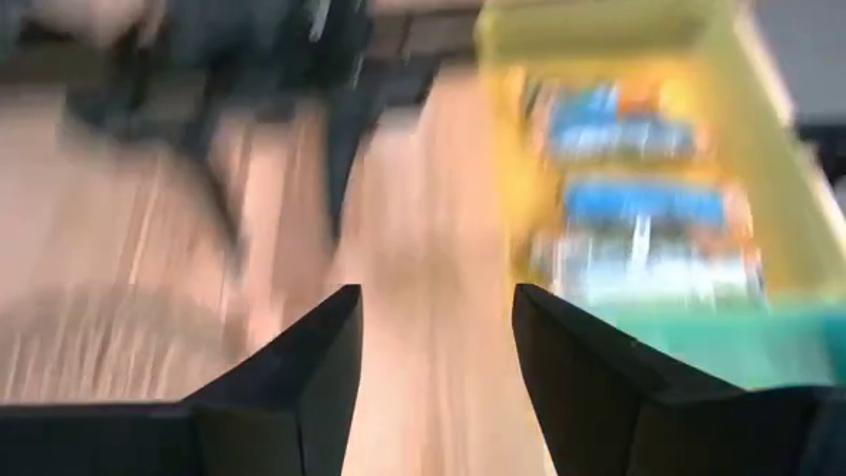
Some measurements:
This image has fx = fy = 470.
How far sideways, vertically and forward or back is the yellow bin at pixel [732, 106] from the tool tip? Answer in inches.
9.7 inches to the right, 0.6 inches up and 10.3 inches forward to get there.

